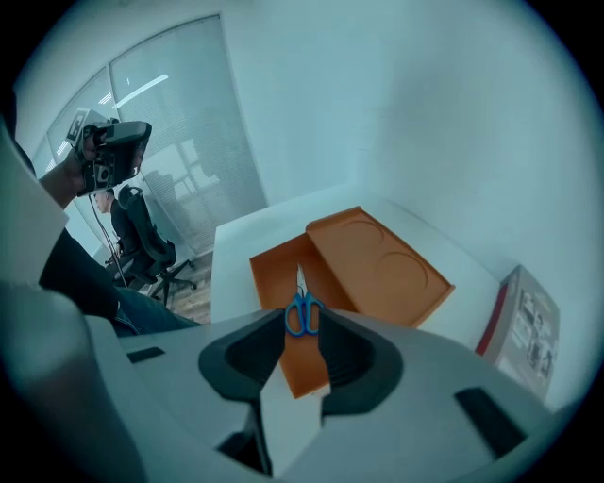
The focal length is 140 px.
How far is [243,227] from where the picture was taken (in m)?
0.46

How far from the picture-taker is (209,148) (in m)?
0.99

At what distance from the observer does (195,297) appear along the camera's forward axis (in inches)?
46.19

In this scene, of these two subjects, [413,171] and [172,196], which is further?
[172,196]

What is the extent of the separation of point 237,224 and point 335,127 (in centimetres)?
56.4

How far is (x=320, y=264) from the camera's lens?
0.30m

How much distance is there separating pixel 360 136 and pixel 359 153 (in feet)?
0.21

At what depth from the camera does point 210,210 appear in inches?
52.67

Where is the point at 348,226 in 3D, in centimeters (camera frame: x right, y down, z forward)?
(9.4, -2.5, 27.8)

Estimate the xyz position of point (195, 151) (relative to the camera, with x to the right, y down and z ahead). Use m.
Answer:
(-0.927, -0.769, 0.952)

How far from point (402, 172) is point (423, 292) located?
0.36 m

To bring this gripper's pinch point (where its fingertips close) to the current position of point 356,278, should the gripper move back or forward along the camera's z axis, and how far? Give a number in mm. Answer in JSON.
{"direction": "forward", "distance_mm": 87}

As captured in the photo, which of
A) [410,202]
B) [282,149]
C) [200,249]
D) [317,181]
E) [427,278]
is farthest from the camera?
[200,249]

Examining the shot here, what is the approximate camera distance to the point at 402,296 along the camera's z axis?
0.16 metres

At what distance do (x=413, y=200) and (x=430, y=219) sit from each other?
0.07m

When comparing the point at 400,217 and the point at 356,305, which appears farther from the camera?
the point at 400,217

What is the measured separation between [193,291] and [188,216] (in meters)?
0.79

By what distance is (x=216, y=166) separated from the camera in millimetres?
1105

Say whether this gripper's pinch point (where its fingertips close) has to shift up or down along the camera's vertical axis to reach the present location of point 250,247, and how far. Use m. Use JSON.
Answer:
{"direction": "up", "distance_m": 0.030}

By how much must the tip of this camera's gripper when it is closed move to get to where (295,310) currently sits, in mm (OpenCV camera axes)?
(-4, 73, 128)

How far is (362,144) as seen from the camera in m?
0.43

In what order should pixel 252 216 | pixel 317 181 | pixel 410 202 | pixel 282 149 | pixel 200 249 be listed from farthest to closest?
pixel 200 249
pixel 282 149
pixel 317 181
pixel 252 216
pixel 410 202

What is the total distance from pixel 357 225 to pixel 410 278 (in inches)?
5.49

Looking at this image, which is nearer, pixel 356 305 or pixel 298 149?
pixel 356 305

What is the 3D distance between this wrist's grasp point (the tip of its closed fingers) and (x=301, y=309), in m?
0.14

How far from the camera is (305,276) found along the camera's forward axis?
0.933ft

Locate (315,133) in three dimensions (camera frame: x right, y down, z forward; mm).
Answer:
(71, -561, 650)
